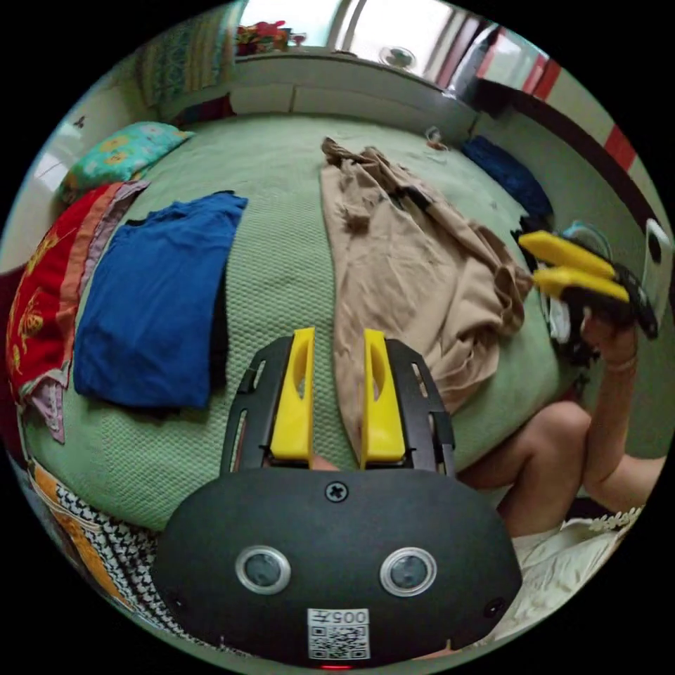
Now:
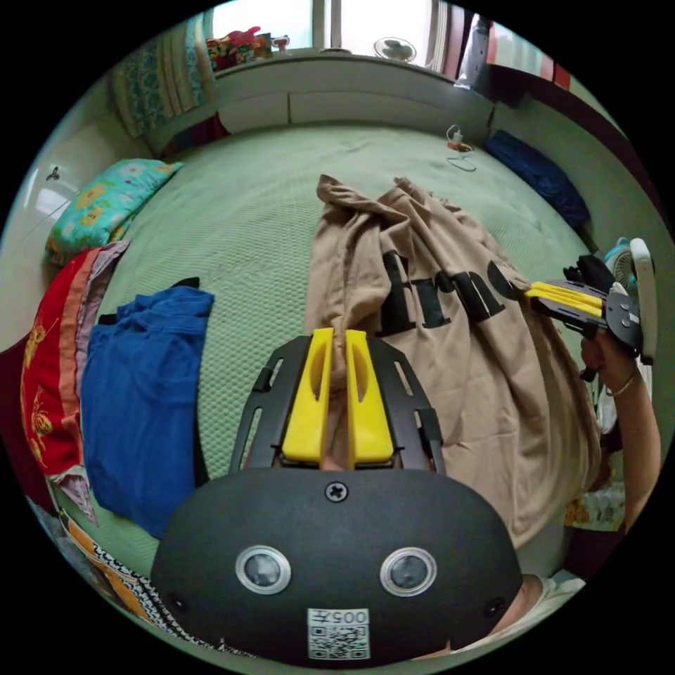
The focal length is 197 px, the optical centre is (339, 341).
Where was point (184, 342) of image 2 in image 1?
[225, 217]
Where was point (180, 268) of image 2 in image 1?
[211, 191]
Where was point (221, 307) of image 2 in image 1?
[252, 207]
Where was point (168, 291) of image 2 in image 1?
[208, 196]
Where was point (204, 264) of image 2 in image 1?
[235, 187]
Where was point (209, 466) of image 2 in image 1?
[228, 296]
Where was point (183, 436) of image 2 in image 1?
[213, 269]
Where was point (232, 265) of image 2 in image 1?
[260, 188]
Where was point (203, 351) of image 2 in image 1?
[237, 227]
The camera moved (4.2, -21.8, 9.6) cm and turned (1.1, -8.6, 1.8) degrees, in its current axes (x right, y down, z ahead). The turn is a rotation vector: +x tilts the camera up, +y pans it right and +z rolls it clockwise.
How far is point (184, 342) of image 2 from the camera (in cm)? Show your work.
In image 1: (225, 217)
Lens distortion: too large to triangulate
Estimated depth ≈ 22.4 cm
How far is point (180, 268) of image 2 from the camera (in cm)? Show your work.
In image 1: (211, 191)
Lens distortion: too large to triangulate
Estimated depth ≈ 30.7 cm
